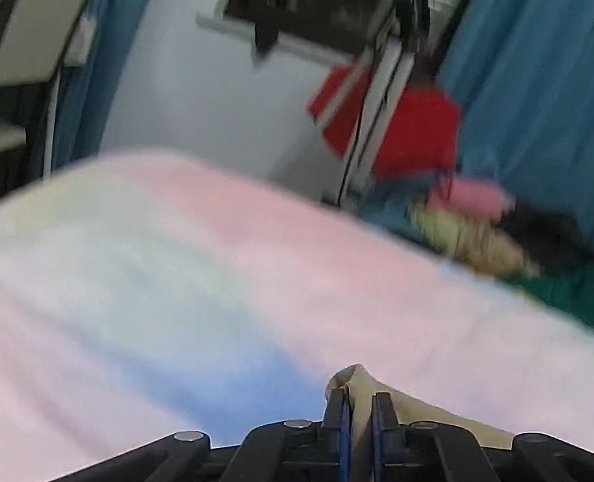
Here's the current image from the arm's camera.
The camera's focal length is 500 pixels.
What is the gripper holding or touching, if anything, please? A piece of beige cloth.
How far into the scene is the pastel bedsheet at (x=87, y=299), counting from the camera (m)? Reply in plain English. Its depth is about 0.23 metres.
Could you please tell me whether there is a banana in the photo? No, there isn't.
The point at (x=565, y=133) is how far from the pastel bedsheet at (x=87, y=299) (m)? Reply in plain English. Approximately 1.62 metres.
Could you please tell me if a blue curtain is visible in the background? Yes, there is.
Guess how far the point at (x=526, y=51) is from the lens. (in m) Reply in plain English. Approximately 1.35 metres.
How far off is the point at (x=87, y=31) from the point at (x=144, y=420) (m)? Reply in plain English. Somewhere around 1.70 metres.
